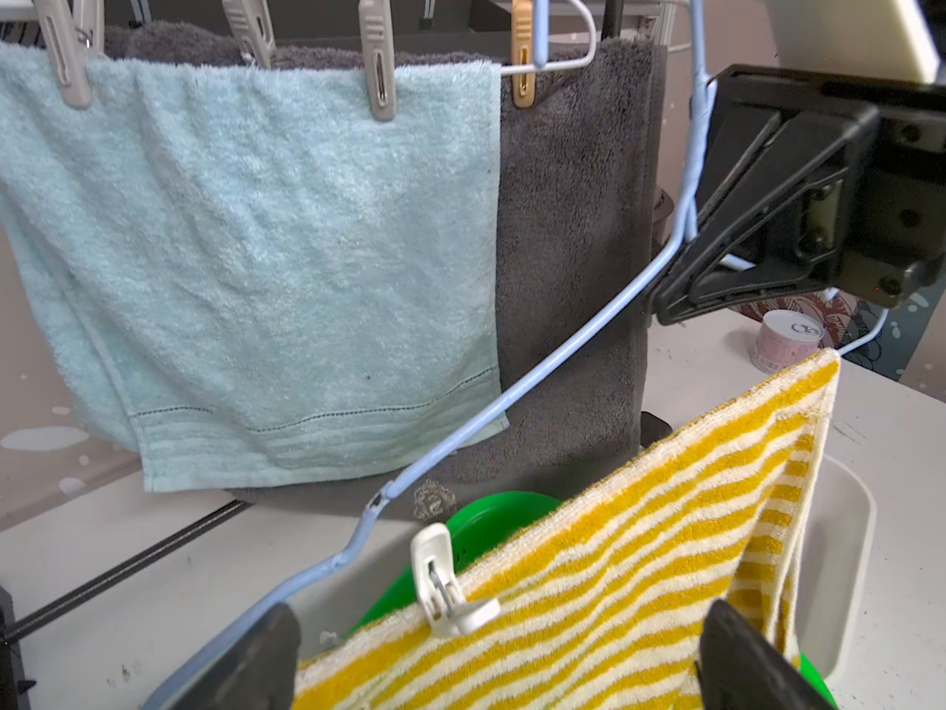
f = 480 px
<question>For the shortest reach from an image edge to the light blue towel at [253, 240], should the arm enter from the left or right edge? Format: JSON</question>
<answer>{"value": "left"}</answer>
<question>When painting this scene from back to front, would the whitish clothespin at [454, 617] be painted after the white plastic clothespin at [244, 1]? Format: JSON</question>
<answer>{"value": "yes"}</answer>
